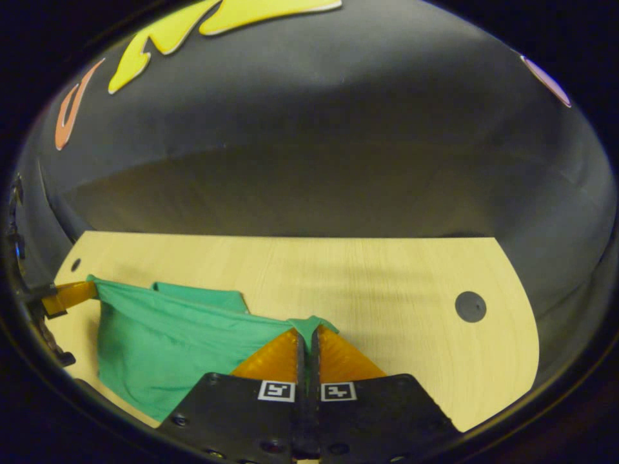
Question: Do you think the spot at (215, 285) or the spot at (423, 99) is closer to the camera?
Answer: Pretty sure it's the spot at (423, 99).

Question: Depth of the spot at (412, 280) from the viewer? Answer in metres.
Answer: That's 0.242 meters.

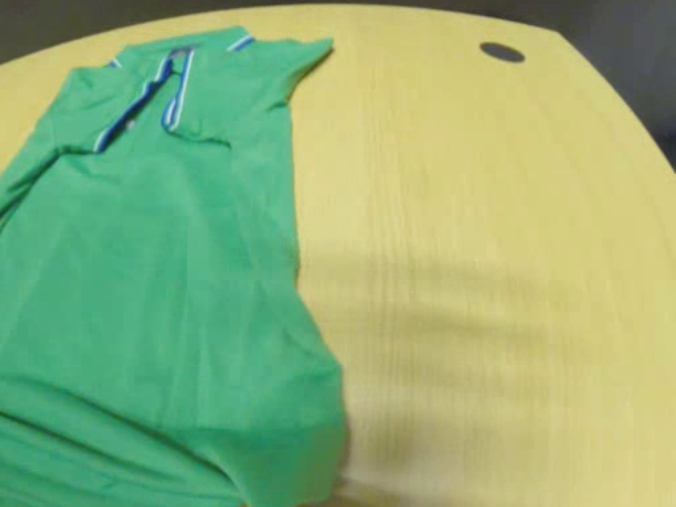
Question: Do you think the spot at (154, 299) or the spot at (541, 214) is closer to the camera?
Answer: Pretty sure it's the spot at (154, 299).

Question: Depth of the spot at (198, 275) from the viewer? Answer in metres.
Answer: That's 0.243 meters.

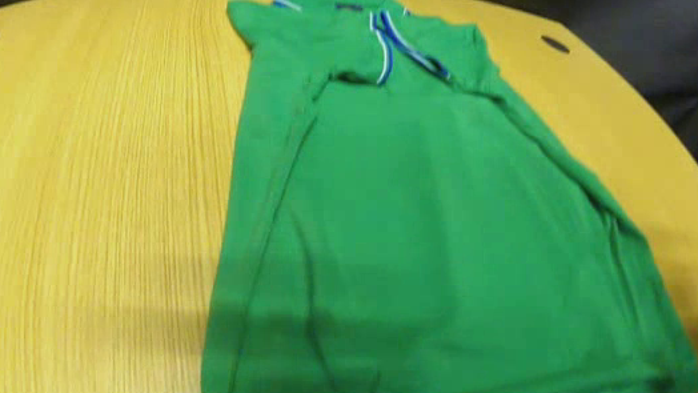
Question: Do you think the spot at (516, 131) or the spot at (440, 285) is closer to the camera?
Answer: Pretty sure it's the spot at (440, 285).

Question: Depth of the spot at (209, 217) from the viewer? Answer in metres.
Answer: That's 0.245 meters.

